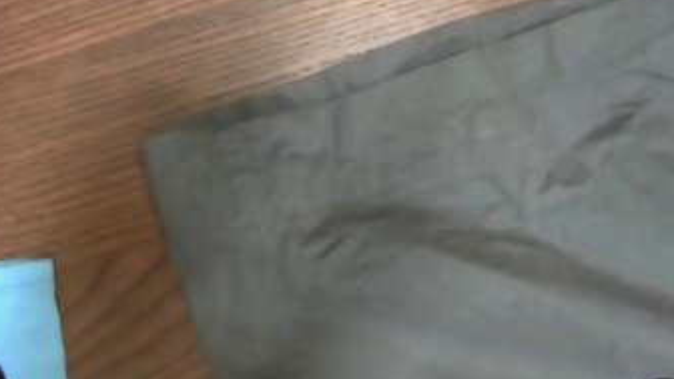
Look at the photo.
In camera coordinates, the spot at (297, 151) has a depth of 29 cm.
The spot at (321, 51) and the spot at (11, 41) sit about 14 cm from each other.
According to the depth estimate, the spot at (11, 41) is 28 cm from the camera.
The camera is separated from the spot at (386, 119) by 30 cm.
